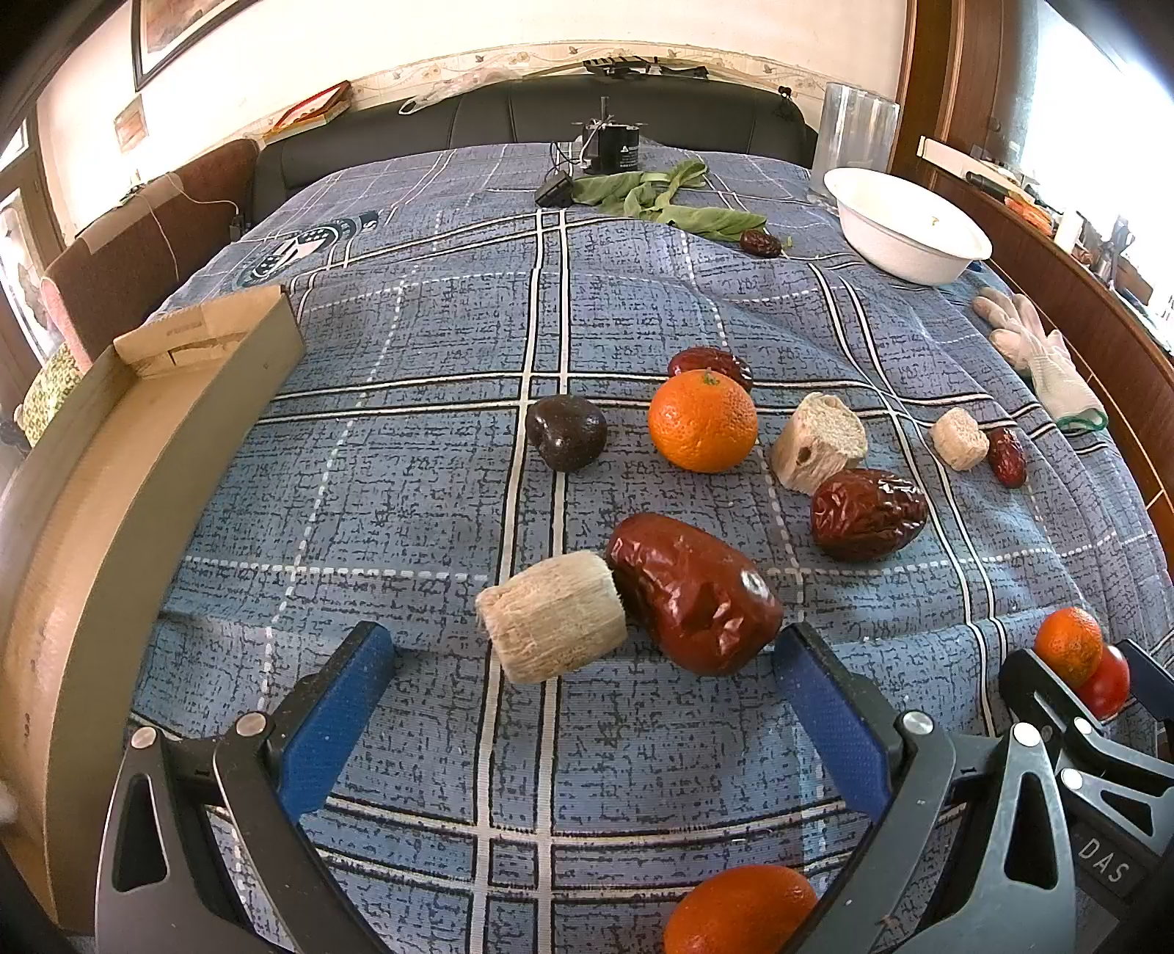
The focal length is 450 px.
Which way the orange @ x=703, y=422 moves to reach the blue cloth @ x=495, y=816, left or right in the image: left.
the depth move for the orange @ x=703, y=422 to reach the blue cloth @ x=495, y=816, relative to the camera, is closer
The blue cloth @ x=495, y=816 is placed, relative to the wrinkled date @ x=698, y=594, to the left in this shot.
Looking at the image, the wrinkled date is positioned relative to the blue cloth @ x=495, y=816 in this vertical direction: up.
